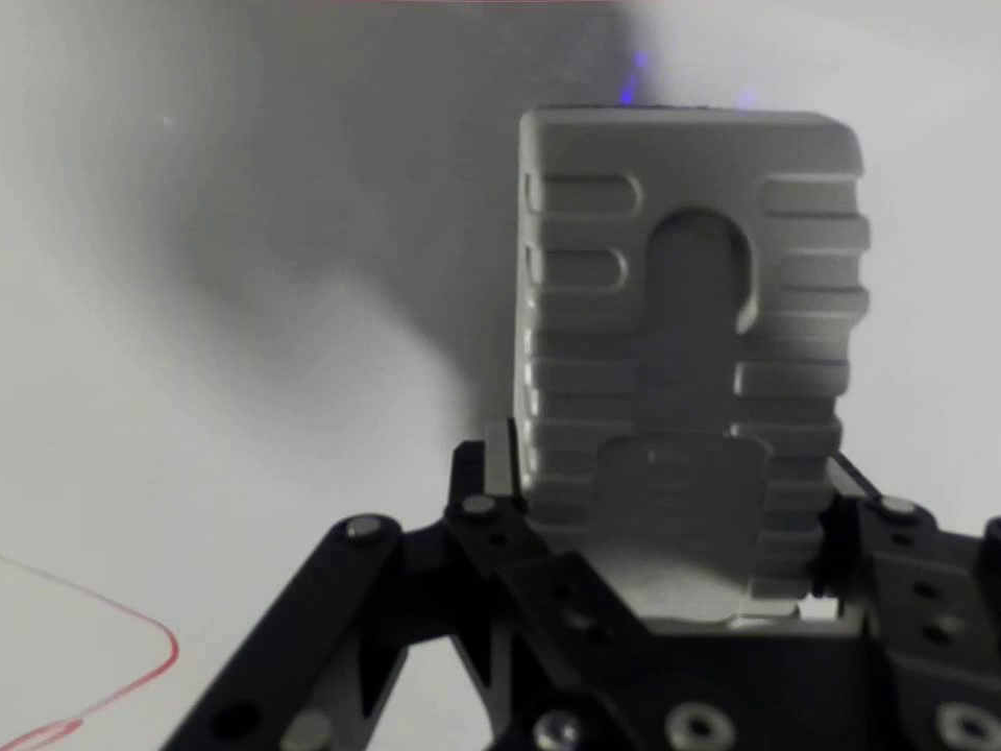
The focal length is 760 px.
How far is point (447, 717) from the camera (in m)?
0.235
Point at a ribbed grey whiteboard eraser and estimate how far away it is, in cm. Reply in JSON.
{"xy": [692, 225], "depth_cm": 12.1}
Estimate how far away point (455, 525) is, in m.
0.121
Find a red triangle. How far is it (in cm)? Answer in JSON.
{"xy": [43, 653], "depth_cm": 23.3}
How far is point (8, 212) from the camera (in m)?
0.203
